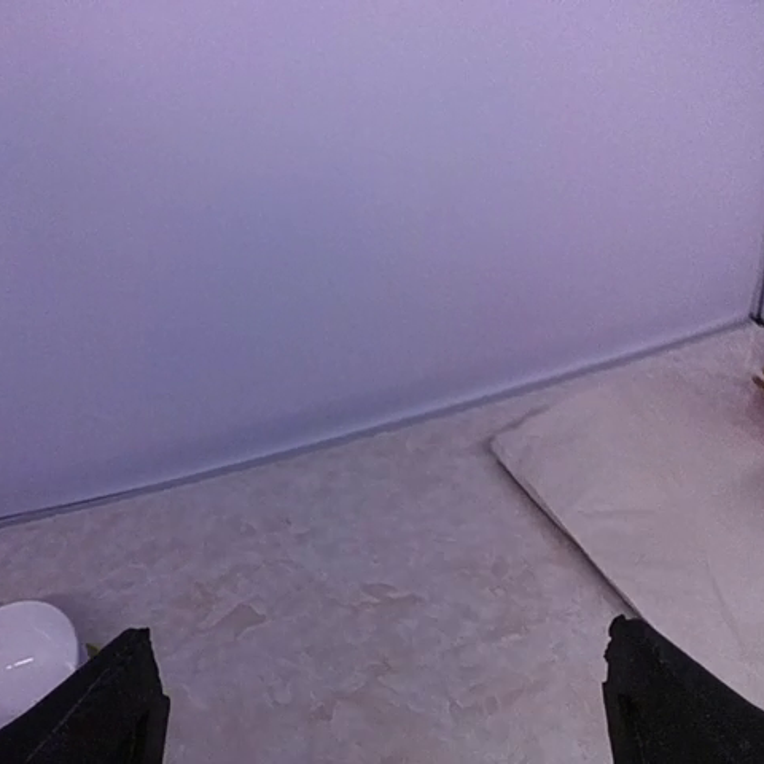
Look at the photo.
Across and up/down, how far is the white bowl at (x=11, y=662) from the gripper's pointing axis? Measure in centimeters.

left 27.8 cm; down 24.9 cm

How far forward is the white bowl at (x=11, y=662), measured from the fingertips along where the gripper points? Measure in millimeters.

about 141 mm

